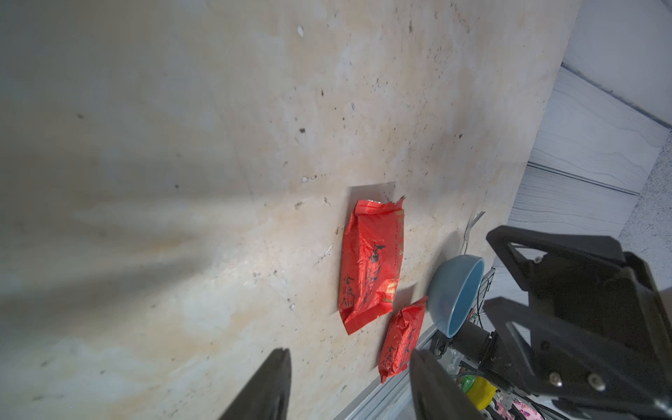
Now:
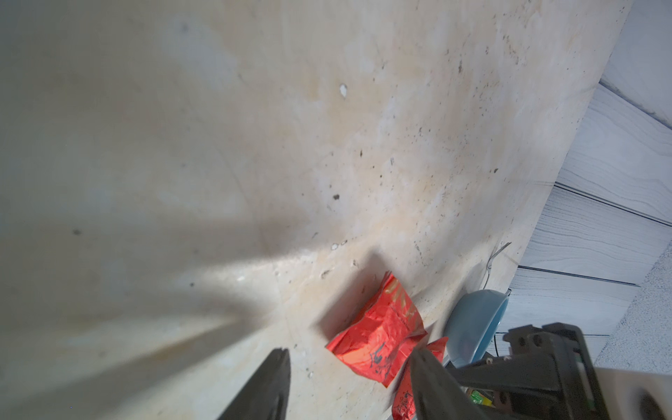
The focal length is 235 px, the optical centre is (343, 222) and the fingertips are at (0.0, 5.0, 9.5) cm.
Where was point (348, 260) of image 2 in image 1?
[319, 196]
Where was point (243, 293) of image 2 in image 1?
[222, 206]
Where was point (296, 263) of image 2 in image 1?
[269, 188]
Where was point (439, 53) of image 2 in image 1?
[388, 10]
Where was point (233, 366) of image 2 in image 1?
[219, 278]
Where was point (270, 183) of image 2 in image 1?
[240, 105]
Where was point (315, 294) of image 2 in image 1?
[290, 223]
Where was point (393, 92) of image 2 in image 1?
[348, 40]
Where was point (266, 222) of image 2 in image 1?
[239, 141]
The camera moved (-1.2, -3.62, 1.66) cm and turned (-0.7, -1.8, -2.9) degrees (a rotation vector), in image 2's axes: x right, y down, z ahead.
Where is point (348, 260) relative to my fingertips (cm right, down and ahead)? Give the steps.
In image 1: (319, 196)
Lens distortion: small
Corrected for the turn = (319, 196) rotated by (0.7, 1.8, 2.9) degrees = (328, 192)
Shift in y = 192 − 260 = -68 px
Pixels from centre = 192 − 222 = -30 px
Depth = (focal length × move down − pixels from centre × move ahead) / shift = (235 × (-3.62) − (-30) × 1.66) / (-68) = (-850.7 − (-49.8)) / (-68) = -800.9 / (-68) = 11.8 cm
Right of the camera = (x − centre x) × depth / focal length = (348 − 343) × 11.8 / 235 = 0.3 cm
Down from the camera = (y − centre y) × depth / focal length = (260 − 222) × 11.8 / 235 = 1.9 cm
From the fingertips = (right, down, depth) − fingertips = (0.3, 1.9, 11.8) − (0.0, 5.0, 9.5) = (0.3, -3.1, 2.3) cm
Would the fingertips close on that exact spot? no
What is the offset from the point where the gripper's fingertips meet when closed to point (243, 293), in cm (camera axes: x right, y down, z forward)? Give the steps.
In image 1: (222, 206)
Lens distortion: small
Corrected for the turn = (222, 206) rotated by (0.7, 1.8, 2.9) degrees = (232, 198)
Shift in y = 198 − 293 = -95 px
Pixels from centre = 198 − 222 = -24 px
Depth = (focal length × move down − pixels from centre × move ahead) / shift = (235 × (-3.62) − (-24) × 1.66) / (-95) = (-850.7 − (-39.84)) / (-95) = -810.86 / (-95) = 8.5 cm
Right of the camera ≈ -3.6 cm
Down from the camera ≈ 2.4 cm
From the fingertips = (right, down, depth) − fingertips = (-3.6, 2.4, 8.5) − (0.0, 5.0, 9.5) = (-3.6, -2.6, -1.0) cm
Would the fingertips close on that exact spot? no
